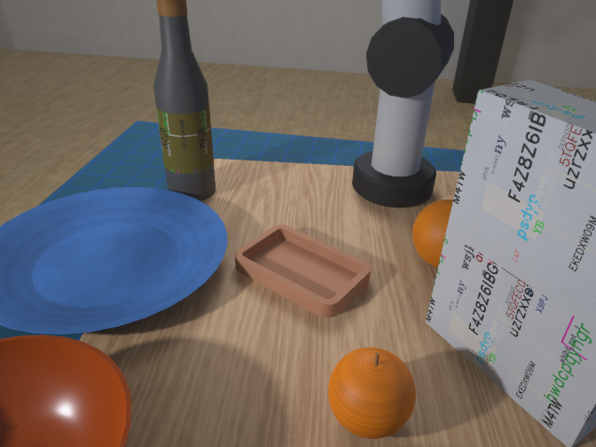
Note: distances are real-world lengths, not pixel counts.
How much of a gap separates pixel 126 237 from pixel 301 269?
19.7 cm

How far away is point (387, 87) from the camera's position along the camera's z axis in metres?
0.546

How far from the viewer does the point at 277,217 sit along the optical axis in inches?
23.23

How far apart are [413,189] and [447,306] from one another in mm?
220

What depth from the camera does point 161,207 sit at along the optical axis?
57.8 centimetres

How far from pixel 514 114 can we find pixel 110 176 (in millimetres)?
530

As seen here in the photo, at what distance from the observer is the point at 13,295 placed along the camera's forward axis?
1.484 ft

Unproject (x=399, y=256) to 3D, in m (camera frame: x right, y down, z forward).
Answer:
(0.112, 0.037, 0.529)

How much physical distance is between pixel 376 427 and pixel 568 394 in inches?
5.39

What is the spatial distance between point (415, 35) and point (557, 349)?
0.342 metres

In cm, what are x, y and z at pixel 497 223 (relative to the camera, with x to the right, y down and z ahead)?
(14.3, 0.0, 34.1)

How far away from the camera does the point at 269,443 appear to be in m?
0.344

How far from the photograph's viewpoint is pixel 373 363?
0.332m

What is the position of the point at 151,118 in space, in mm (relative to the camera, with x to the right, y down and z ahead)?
(-810, -583, 2746)

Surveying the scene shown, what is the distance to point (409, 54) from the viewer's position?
1.700 feet

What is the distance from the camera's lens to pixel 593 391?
31.0 cm

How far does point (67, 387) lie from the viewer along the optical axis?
0.354 metres
